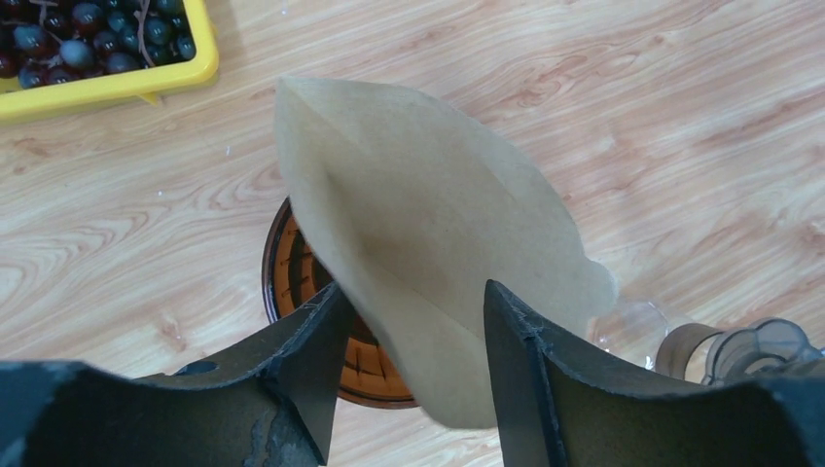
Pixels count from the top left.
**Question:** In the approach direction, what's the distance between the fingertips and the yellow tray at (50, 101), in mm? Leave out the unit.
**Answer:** 159

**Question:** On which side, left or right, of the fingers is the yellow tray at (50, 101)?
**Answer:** left

